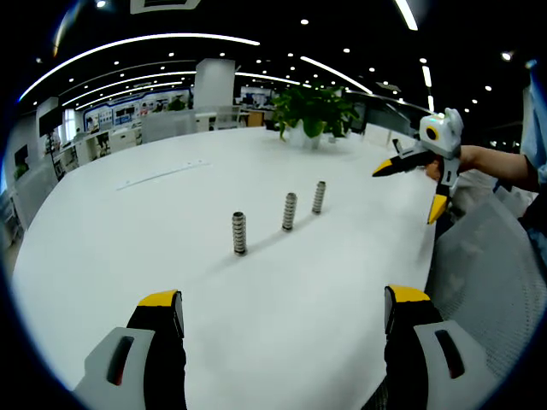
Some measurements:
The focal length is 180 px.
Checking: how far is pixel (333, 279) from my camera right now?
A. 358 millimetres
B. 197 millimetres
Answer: B
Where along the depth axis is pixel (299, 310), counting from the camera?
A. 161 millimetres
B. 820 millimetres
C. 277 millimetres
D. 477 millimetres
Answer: A
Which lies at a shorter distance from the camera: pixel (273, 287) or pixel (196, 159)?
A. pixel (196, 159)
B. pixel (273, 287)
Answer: B
